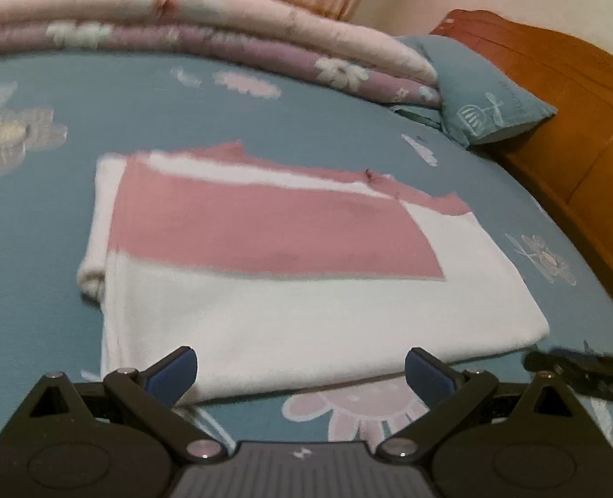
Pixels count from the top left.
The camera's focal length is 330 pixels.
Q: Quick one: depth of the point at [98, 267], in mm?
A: 174 mm from the camera.
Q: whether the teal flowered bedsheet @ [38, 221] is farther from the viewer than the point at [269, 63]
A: No.
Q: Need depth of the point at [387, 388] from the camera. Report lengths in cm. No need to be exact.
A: I'd estimate 21 cm.
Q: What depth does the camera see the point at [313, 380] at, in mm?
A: Roughly 194 mm.
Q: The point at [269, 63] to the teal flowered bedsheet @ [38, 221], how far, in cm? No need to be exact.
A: Looks like 73 cm.
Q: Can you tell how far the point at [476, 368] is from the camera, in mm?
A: It's about 257 mm away.
